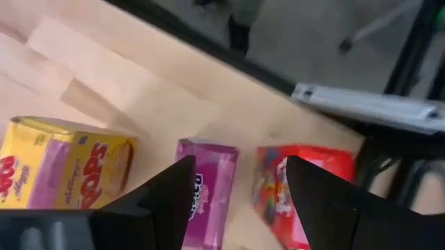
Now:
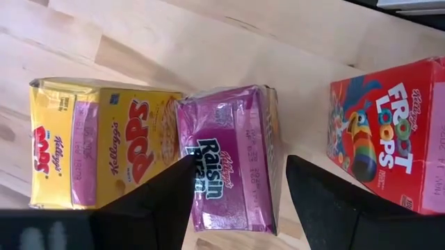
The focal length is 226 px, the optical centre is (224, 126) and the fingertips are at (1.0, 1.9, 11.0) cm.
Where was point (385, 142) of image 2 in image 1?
[279, 195]
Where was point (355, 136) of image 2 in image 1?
[267, 189]
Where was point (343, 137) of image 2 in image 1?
[260, 189]
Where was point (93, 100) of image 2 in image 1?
[67, 140]
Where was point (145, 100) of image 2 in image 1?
[106, 142]
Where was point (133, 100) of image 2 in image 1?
[96, 142]
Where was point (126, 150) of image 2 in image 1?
[81, 183]
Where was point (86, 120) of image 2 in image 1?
[57, 155]
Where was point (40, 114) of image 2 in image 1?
[15, 146]
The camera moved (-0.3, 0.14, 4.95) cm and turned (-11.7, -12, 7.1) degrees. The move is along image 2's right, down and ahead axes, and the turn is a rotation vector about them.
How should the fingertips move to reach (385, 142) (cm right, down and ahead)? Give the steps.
Same point in image 1: (279, 195)
Lens distortion: small
Corrected for the turn = (279, 195) rotated by (11.7, 12, -7.1) degrees = (335, 140)
Parallax in x = 335 - 385 = -50 px
Pixels from centre = 335 - 224 = 111 px
Depth = (focal length × move right - pixels from centre × move ahead) / parallax = (226 × (-0.3) - 111 × 4.95) / (-50) = (-67.8 - 549.45) / (-50) = -617.25 / (-50) = 12.3 cm
Right of the camera = (x - centre x) × depth / focal length = (385 - 224) × 12.3 / 226 = 8.8 cm
Down from the camera = (y - centre y) × depth / focal length = (142 - 126) × 12.3 / 226 = 0.9 cm
From the fingertips = (right, down, depth) - fingertips = (8.8, 0.9, 12.3) - (1.0, 1.9, 11.0) = (7.8, -1.0, 1.3) cm
If I closed now, would that point be between the fingertips? no
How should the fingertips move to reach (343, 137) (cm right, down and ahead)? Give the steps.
Same point in image 1: (260, 189)
Lens distortion: small
Corrected for the turn = (260, 189) rotated by (11.7, 12, -7.1) degrees = (314, 136)
Parallax in x = 314 - 343 = -29 px
Pixels from centre = 314 - 224 = 90 px
Depth = (focal length × move right - pixels from centre × move ahead) / parallax = (226 × (-0.3) - 90 × 4.95) / (-29) = (-67.8 - 445.5) / (-29) = -513.3 / (-29) = 17.7 cm
Right of the camera = (x - centre x) × depth / focal length = (343 - 224) × 17.7 / 226 = 9.3 cm
Down from the camera = (y - centre y) × depth / focal length = (137 - 126) × 17.7 / 226 = 0.9 cm
From the fingertips = (right, down, depth) - fingertips = (9.3, 0.9, 17.7) - (1.0, 1.9, 11.0) = (8.3, -1.0, 6.7) cm
If I closed now, would that point be between the fingertips? no
